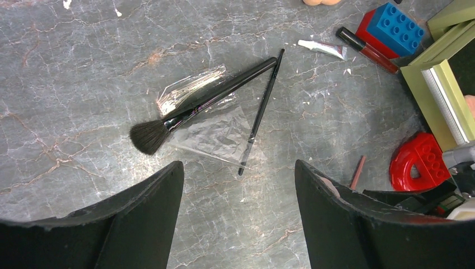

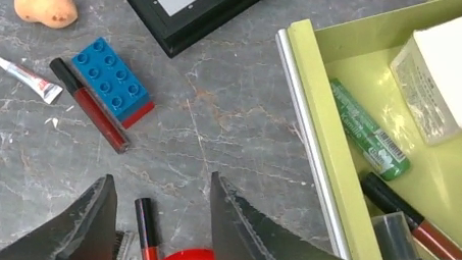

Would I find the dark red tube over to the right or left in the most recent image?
Left
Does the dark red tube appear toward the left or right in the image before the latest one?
Right
